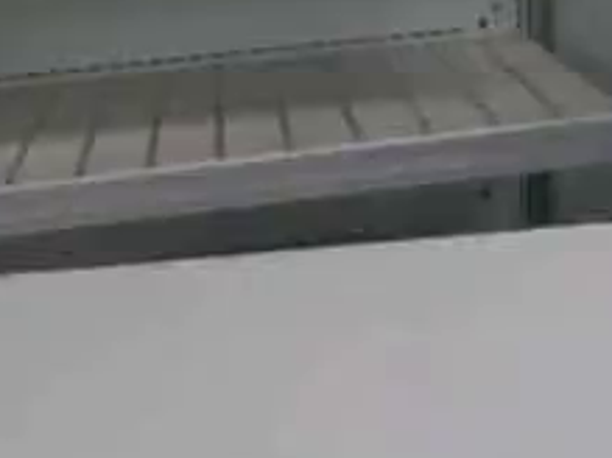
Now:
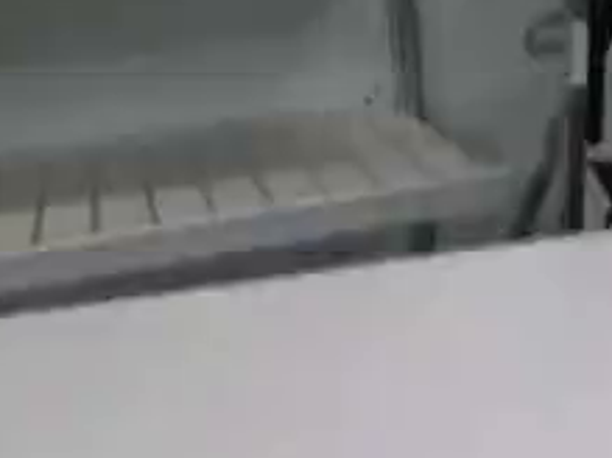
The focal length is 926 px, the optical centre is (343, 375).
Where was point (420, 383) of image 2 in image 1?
[540, 435]
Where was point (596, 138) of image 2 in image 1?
out of view
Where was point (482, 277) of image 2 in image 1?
out of view
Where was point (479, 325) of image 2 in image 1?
out of view
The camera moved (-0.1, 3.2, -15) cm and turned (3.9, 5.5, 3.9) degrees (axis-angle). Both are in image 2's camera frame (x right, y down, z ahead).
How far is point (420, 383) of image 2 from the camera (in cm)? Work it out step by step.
Match in image 1: (540, 435)
Lens distortion: small
Without the rotation = (540, 435) rotated by (-3.9, -5.5, -3.9) degrees = (455, 487)
Shift in y = 487 - 383 = 104 px
Pixels from centre = 487 - 375 = 112 px
Depth = (focal length × move down - pixels from centre × move ahead) / shift = (926 × 3.2 - 112 × (-15)) / 104 = (2963.2 - (-1680)) / 104 = 4643.2 / 104 = 44.6 cm
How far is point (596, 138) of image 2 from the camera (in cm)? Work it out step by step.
Match in image 1: out of view, so can't triangulate
Depth ≈ 115.3 cm
